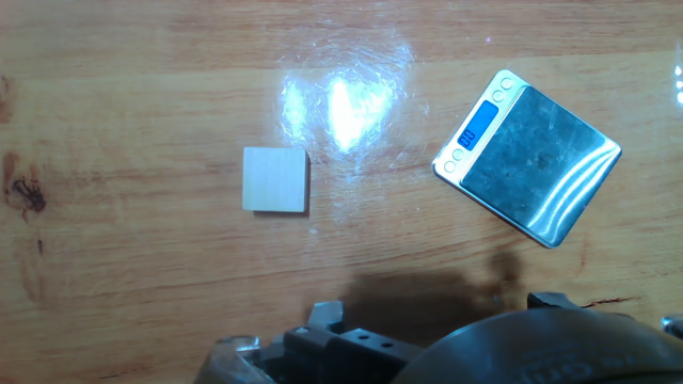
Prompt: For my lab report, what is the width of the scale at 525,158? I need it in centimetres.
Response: That'd be about 12.4 cm.

